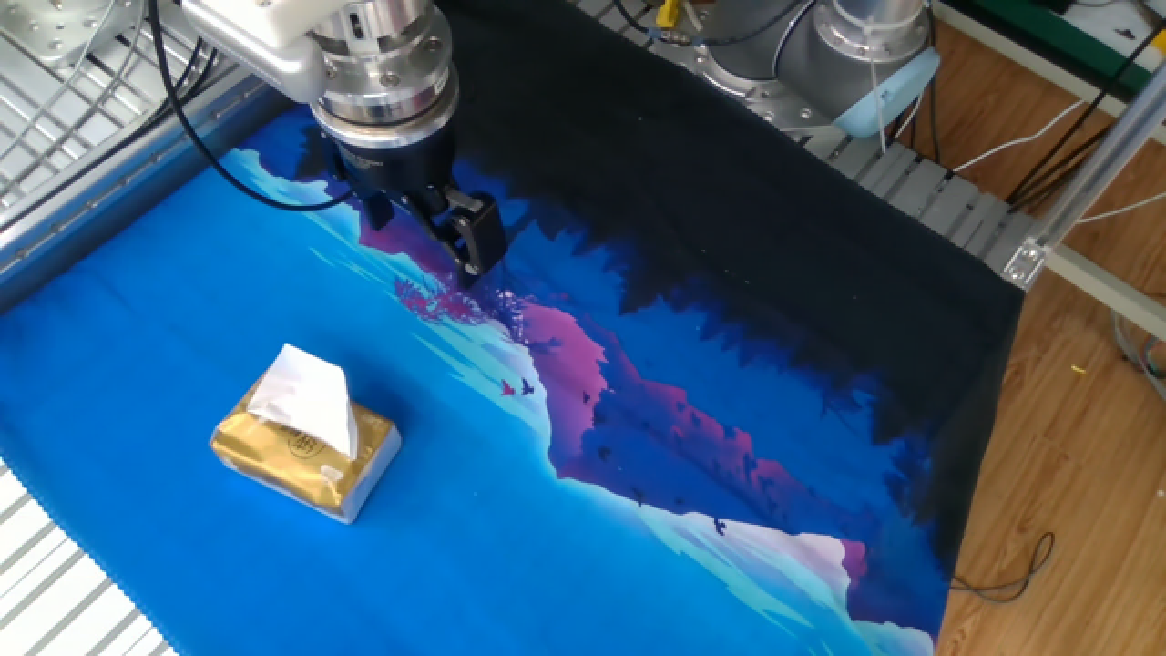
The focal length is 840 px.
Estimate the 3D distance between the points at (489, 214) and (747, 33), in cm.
51.9
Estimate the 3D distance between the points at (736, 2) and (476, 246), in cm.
52.8
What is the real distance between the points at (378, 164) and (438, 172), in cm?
4.0
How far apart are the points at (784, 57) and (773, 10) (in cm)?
5.1
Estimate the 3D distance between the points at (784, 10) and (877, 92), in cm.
13.8
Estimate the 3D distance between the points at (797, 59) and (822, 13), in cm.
6.1
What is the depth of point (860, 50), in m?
0.82
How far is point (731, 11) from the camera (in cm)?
93.2
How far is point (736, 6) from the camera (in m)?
0.92
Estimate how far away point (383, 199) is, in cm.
64.0
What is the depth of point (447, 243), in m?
0.58
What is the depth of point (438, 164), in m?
0.53
